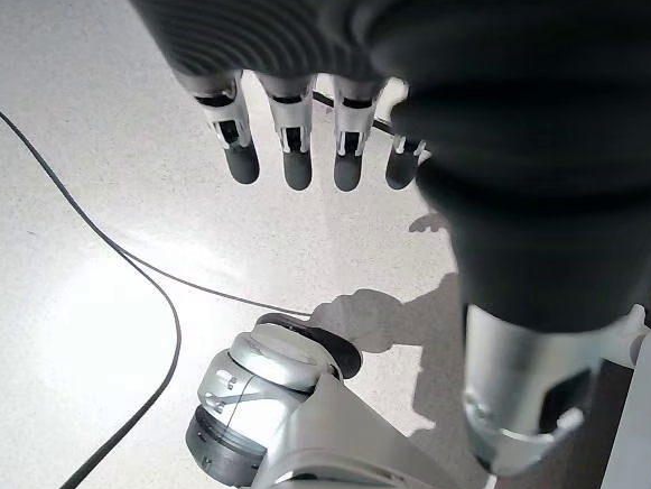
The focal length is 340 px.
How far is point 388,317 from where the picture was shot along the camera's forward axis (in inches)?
24.94

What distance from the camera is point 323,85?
0.658 m

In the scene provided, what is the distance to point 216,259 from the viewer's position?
0.612m

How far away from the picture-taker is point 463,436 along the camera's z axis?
1.983 feet

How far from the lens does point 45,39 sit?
0.665 meters

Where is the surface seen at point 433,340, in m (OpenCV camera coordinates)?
(0.201, 0.181, 0.633)

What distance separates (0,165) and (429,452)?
91.9 cm

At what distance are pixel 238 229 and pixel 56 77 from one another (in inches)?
16.96

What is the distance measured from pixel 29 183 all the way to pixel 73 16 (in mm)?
328

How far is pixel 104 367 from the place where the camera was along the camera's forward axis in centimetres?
56.0

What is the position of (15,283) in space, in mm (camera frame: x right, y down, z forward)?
(-531, 67, 574)

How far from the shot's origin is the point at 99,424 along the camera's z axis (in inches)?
21.28

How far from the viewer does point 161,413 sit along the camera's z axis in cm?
55.4

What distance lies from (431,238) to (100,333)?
62.3cm

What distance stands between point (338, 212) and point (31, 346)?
22.80 inches

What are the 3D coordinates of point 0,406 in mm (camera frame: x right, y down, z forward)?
(-540, 269, 535)

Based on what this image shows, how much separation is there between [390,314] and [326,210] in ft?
0.760

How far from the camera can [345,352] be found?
602 millimetres
